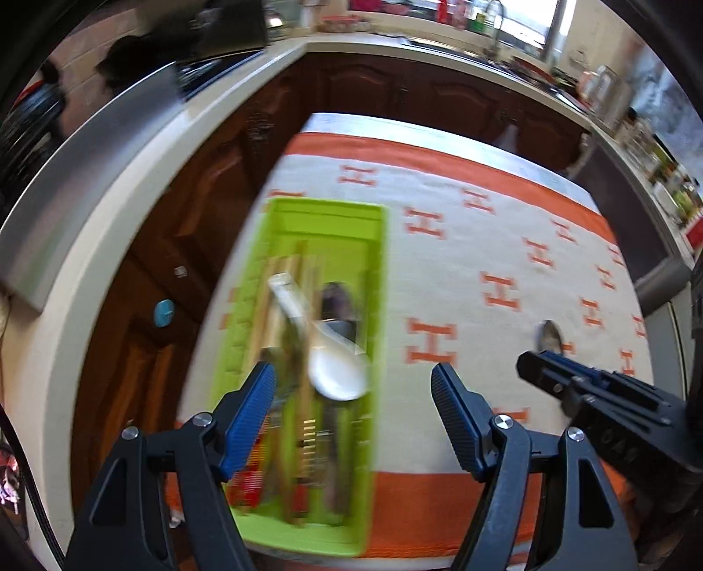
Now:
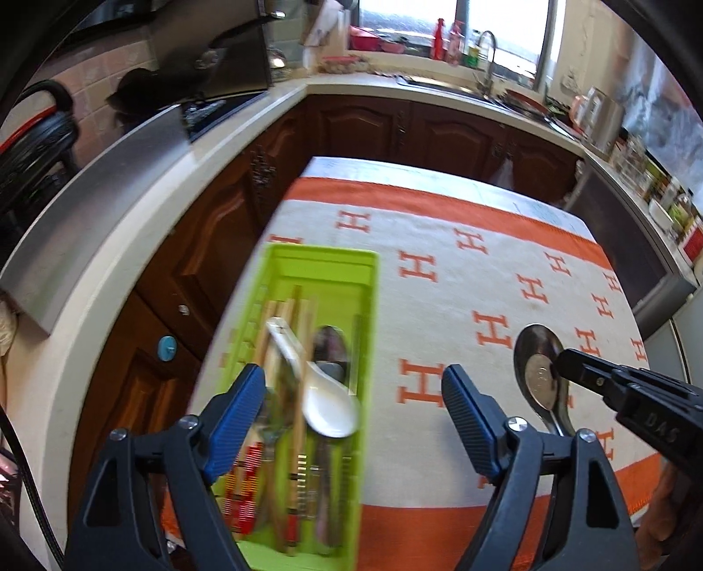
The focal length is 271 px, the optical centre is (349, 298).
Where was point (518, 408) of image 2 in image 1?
hidden
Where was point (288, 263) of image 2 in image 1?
[291, 218]
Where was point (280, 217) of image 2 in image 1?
[280, 171]
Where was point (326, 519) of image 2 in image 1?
[335, 487]
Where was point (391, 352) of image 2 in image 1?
[399, 309]
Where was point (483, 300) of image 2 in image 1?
[491, 261]
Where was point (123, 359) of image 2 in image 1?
[119, 329]
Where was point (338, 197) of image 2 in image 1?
[341, 152]
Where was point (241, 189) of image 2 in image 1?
[238, 147]
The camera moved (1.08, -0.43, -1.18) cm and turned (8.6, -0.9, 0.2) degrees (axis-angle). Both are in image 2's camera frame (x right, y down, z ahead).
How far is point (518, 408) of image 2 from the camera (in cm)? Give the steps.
Match in image 1: hidden, so can't triangulate
Estimated depth ≈ 22.3 cm
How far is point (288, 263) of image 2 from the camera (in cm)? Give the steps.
Match in image 1: (291, 218)
Lens distortion: small
Corrected for the turn = (291, 218) rotated by (-8.6, 0.9, -0.2) degrees = (297, 261)
Disparity in x = 297 - 288 = 9 px, too small to triangulate
Estimated depth ≈ 29.2 cm
